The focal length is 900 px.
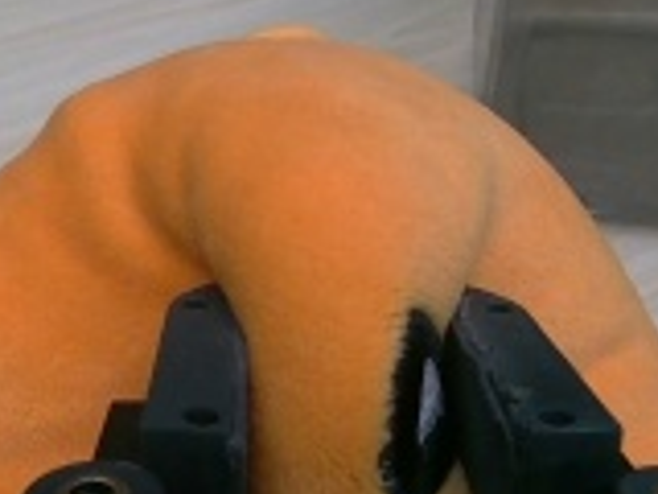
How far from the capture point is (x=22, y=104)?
34.7cm

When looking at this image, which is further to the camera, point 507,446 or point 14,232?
point 14,232

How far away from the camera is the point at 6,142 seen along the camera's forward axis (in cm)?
33.2

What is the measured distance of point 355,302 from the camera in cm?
9.3

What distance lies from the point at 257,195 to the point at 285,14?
303 millimetres

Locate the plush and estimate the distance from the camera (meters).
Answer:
(326,212), 0.100 meters

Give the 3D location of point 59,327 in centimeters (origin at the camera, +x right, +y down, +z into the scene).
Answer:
(-4.0, 1.2, 12.9)

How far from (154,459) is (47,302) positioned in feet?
0.209

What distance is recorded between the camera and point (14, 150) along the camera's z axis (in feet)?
1.083

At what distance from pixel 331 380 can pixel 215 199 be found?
0.033 meters

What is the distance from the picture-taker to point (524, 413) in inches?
3.12

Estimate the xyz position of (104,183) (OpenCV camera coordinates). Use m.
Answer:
(-0.034, -0.010, 0.134)

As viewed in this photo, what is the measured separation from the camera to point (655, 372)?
120 mm

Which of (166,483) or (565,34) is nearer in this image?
(166,483)

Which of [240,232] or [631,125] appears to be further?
[631,125]

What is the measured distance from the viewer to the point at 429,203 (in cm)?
10.5

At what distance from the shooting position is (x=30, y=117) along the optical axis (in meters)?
0.342

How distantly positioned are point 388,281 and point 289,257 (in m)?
0.011
